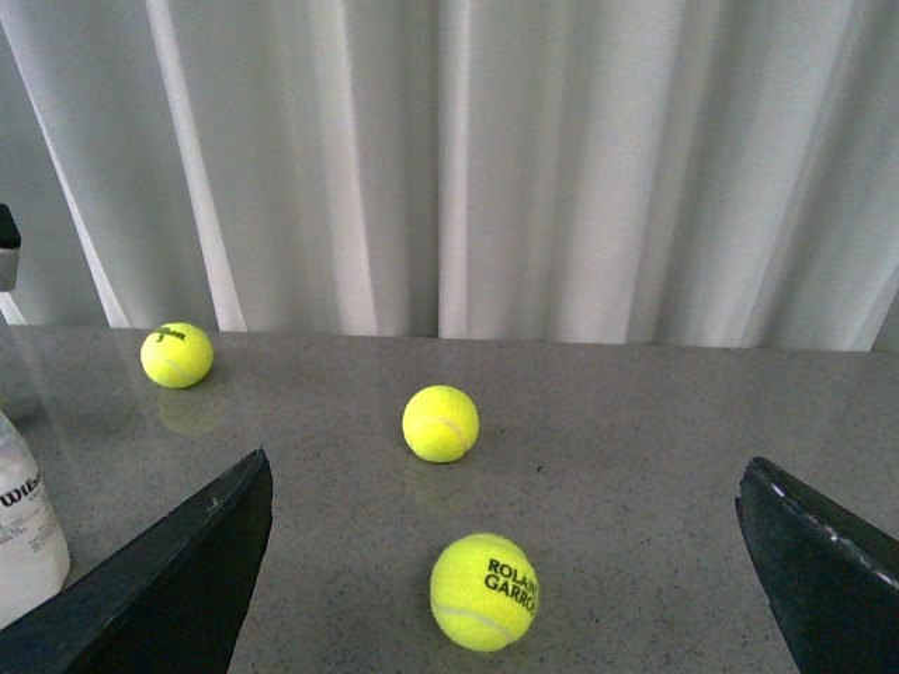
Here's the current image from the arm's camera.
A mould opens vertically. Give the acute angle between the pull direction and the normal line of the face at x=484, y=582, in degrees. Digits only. 25
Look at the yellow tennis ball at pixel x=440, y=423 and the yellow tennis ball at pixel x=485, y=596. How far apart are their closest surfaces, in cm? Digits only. 12
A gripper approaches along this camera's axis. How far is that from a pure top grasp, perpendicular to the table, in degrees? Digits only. 61
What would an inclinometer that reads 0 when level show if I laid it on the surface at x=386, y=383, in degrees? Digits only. 0
